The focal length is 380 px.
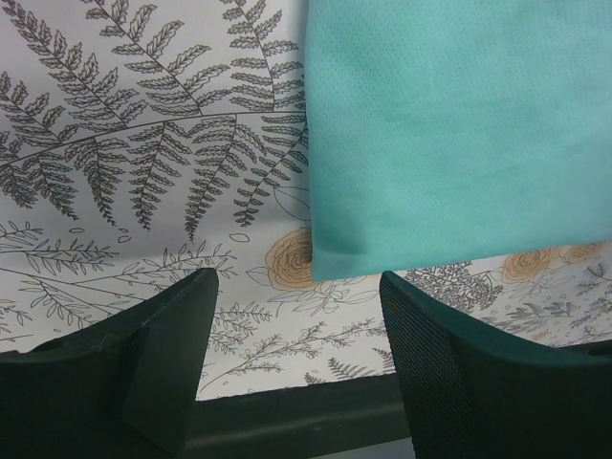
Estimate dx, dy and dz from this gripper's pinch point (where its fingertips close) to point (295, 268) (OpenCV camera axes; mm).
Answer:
(0, -1, 33)

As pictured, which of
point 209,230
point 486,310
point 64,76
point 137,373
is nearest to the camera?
point 137,373

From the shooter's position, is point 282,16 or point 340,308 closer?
point 282,16

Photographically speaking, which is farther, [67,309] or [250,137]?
[67,309]

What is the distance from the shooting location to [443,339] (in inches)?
3.24

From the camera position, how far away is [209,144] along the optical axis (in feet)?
0.439

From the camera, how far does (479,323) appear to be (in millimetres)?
91

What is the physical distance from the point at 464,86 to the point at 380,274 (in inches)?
4.13

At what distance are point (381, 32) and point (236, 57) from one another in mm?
45

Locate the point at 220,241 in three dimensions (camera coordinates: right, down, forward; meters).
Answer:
(-0.033, 0.004, 0.161)

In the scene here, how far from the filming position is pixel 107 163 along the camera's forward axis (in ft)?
0.422

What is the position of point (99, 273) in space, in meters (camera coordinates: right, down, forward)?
(-0.083, 0.017, 0.156)

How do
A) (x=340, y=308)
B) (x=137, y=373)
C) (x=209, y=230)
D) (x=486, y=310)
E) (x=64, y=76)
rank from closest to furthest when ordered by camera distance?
(x=137, y=373) → (x=64, y=76) → (x=209, y=230) → (x=340, y=308) → (x=486, y=310)

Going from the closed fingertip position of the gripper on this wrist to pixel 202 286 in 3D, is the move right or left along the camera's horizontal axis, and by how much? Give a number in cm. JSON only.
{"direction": "left", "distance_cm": 3.2}

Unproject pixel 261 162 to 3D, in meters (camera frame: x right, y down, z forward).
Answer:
(-0.014, -0.027, 0.143)

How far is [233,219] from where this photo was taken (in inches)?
6.15

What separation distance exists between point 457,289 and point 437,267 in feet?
0.099

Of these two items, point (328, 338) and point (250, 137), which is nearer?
point (250, 137)

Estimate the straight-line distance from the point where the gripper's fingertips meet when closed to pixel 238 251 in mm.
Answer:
32

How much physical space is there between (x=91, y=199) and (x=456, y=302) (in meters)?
0.210

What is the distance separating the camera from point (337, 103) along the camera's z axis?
12.1 cm

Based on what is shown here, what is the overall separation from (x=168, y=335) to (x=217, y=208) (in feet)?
0.209

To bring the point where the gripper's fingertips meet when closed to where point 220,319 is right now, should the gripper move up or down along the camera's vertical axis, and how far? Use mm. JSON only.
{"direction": "down", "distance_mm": 26}

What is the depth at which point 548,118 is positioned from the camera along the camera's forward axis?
141 mm

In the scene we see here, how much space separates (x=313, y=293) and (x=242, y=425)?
13.5cm

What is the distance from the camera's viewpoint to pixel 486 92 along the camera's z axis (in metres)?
0.128

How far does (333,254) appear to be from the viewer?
162 mm
